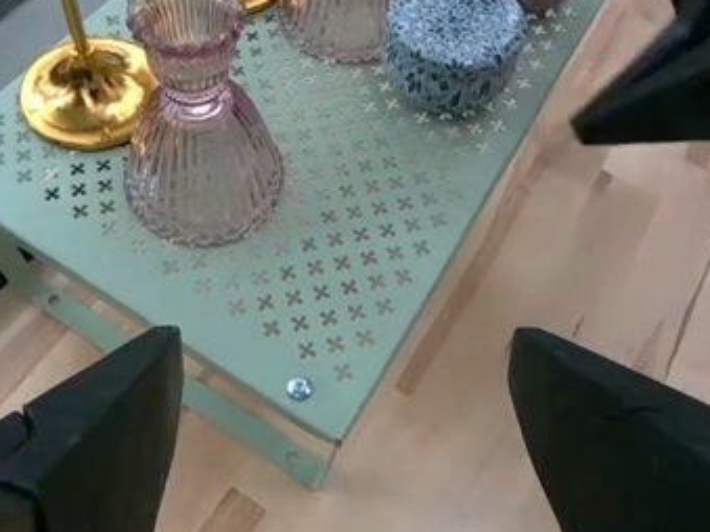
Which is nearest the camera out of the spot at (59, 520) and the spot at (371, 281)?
the spot at (59, 520)
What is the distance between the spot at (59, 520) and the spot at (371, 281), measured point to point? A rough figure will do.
22 centimeters
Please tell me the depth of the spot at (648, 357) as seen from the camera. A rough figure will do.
43 centimeters
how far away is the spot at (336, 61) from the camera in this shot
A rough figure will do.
33 centimeters
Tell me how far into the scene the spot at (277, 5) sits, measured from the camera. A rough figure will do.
35 centimeters
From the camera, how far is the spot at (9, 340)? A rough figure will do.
38 centimeters
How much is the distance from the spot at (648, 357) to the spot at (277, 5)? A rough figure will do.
30 centimeters
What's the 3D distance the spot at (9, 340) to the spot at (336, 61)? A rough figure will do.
25 centimeters
